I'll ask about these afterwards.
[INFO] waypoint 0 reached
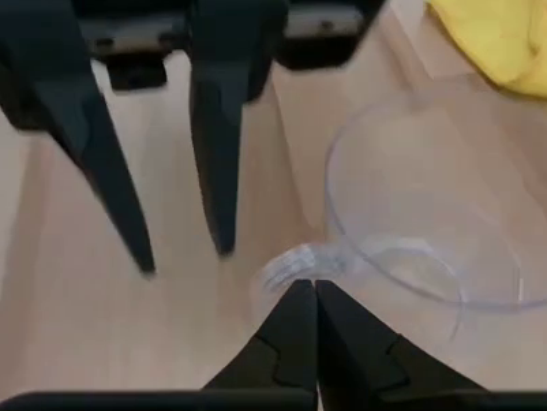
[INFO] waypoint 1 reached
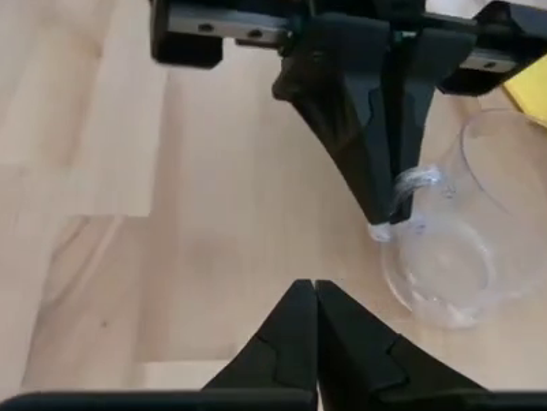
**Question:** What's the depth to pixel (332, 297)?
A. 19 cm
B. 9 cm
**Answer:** B. 9 cm

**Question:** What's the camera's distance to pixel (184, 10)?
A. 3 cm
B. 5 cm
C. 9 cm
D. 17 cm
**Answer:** D. 17 cm

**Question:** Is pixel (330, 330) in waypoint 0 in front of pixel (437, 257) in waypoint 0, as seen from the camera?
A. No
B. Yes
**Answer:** B. Yes

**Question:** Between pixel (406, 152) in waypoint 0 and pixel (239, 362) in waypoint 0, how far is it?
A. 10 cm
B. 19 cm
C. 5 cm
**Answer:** B. 19 cm

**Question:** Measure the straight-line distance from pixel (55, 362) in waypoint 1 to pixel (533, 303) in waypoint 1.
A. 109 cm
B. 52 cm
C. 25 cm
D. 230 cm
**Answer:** C. 25 cm

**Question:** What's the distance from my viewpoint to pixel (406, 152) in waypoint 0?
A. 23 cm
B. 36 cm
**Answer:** A. 23 cm

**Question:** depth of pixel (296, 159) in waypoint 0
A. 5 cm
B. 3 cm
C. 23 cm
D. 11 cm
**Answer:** C. 23 cm

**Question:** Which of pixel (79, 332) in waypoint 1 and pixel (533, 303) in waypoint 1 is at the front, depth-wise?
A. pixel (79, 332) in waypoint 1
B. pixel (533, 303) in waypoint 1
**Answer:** A. pixel (79, 332) in waypoint 1

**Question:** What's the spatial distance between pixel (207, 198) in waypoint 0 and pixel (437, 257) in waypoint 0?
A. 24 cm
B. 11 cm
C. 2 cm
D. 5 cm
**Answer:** B. 11 cm

